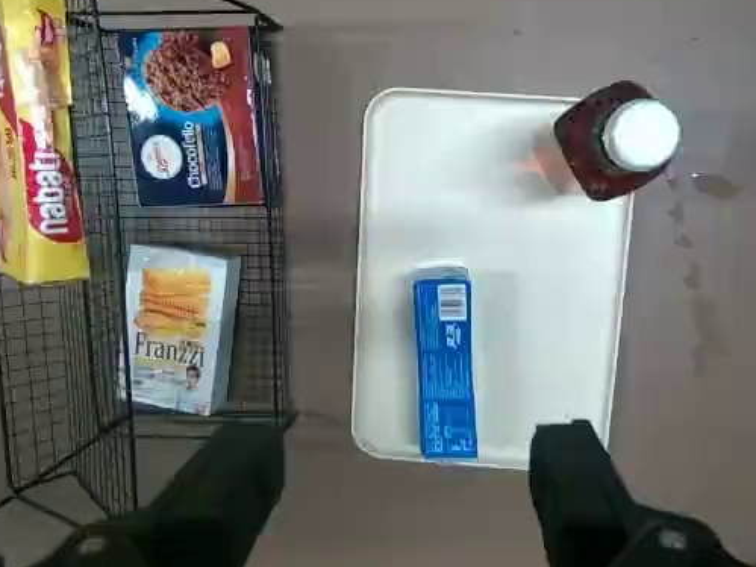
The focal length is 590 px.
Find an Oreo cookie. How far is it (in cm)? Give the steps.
Location: (443, 366)
Edge pixels: (417, 366), (471, 363)
Apparent size = sqrt((471 - 417)**2 + (366 - 363)**2) = 54 px
True size ~ 5.1 cm
Distance from the camera = focal length * true size / apparent size = 590 * 5.1 / 54 = 55.7 cm
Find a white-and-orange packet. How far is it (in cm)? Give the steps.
Location: (176, 328)
Edge pixels: (172, 410), (185, 251)
Apparent size = sqrt((185 - 172)**2 + (410 - 251)**2) = 160 px
True size ~ 15.6 cm
Distance from the camera = focal length * true size / apparent size = 590 * 15.6 / 160 = 57.5 cm
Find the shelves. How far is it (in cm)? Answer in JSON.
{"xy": [46, 382], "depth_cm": 62.5}
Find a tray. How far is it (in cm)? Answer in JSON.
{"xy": [532, 335], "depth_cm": 59.6}
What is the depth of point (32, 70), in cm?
36.9
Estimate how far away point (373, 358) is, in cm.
60.7
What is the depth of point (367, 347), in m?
0.606
